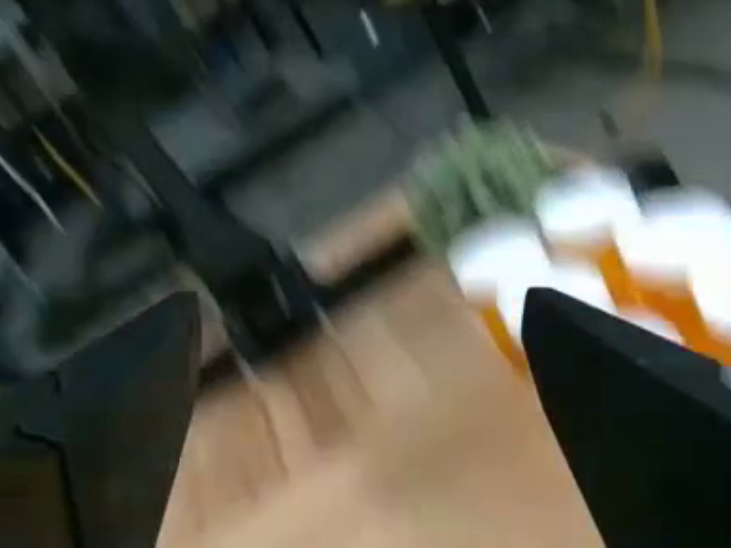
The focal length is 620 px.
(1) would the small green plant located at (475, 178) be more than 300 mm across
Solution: Nope.
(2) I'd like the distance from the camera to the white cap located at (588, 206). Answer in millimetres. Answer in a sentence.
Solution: The estimated depth of the white cap located at (588, 206) from the camera is 306 mm.
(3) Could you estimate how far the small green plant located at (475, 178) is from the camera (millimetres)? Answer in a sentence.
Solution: Measured from the camera, the small green plant located at (475, 178) is 578 mm away.
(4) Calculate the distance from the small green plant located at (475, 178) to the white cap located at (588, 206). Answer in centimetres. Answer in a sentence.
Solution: As the crow flies, the small green plant located at (475, 178) to the white cap located at (588, 206) is 27.4 cm.
